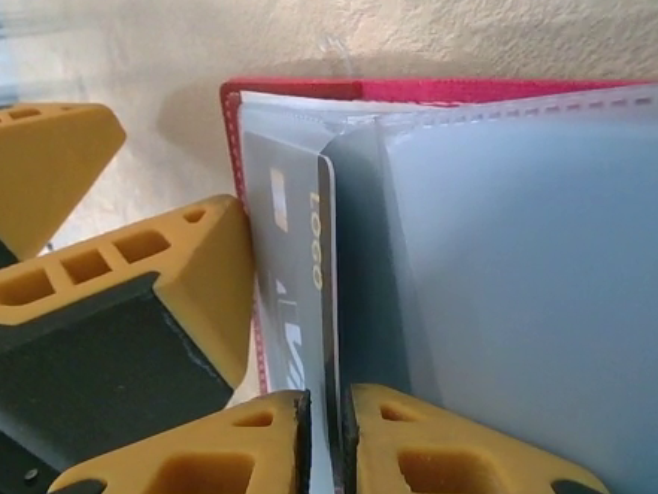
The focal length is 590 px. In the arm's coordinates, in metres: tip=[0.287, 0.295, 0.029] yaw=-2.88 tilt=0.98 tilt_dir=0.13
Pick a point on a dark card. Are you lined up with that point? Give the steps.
Dark card: pixel (296, 279)
Where the gripper would land if it went straight down: (334, 410)
Gap right in the image ~ -0.023 m
Gap up in the image ~ 0.012 m
Image right, in the arm's axes = (cos(yaw), sin(yaw)) = (cos(-2.88), sin(-2.88)) = (-0.966, -0.259)
Image up, in the arm's axes = (-sin(yaw), cos(yaw)) = (0.259, -0.966)
Move = gap right * image right + gap up * image up = -0.023 * (-0.966, -0.259) + 0.012 * (0.259, -0.966) = (0.025, -0.006) m
New position = tip + move = (0.287, 0.295) + (0.025, -0.006) = (0.312, 0.289) m
Distance to move = sqrt(0.025**2 + (-0.006)**2) = 0.026 m
Lined up (within 0.02 m)? 0.026 >= 0.02, so no
